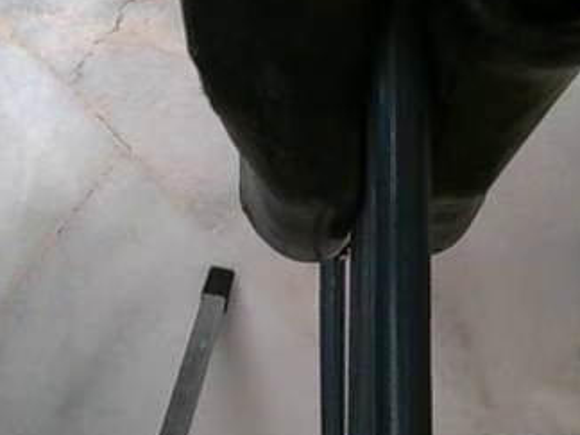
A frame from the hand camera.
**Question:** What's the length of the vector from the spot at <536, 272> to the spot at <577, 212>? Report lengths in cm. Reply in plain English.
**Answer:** ~6.3 centimeters

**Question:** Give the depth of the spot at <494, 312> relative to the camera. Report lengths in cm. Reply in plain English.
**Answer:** About 61.5 centimeters from the camera.

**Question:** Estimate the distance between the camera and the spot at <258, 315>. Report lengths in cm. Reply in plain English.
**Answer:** Somewhere near 62.4 centimeters.

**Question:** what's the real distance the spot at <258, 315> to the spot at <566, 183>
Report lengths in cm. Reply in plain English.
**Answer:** That's roughly 29.0 centimeters.

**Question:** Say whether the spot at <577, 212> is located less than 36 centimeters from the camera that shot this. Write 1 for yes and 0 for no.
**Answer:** 0

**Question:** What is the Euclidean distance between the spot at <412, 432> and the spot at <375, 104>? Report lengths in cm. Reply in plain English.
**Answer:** Around 2.8 centimeters.

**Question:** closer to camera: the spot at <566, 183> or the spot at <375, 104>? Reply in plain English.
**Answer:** The spot at <375, 104> is the nearer one.

